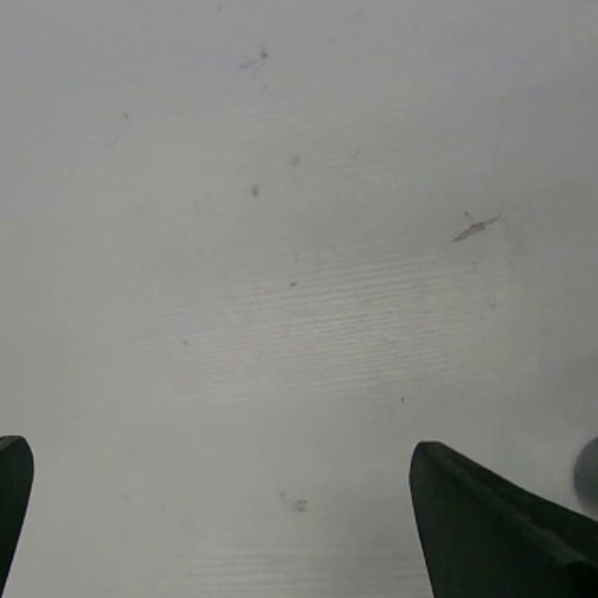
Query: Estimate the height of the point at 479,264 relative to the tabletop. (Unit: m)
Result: It's 0.000 metres up.
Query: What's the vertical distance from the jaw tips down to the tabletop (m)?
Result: The tips are 0.241 metres up.
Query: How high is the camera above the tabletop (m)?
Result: The camera is at 0.386 metres.
